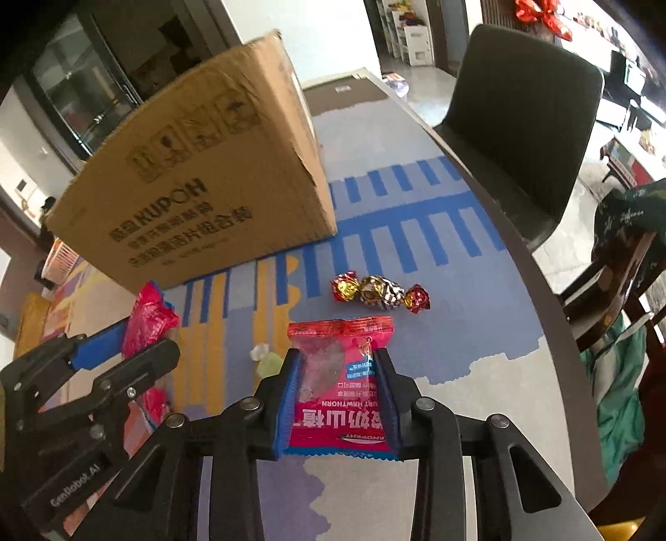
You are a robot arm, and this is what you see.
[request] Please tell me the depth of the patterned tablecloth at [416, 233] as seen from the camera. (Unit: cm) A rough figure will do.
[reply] 18 cm.
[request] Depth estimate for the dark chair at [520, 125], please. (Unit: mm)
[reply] 357 mm.
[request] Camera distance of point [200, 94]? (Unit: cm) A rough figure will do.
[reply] 8 cm.
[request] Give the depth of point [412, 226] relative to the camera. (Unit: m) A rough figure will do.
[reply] 0.19 m.
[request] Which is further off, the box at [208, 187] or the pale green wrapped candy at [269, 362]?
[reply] The pale green wrapped candy.
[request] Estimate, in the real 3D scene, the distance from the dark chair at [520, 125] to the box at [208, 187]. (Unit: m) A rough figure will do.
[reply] 0.59 m.
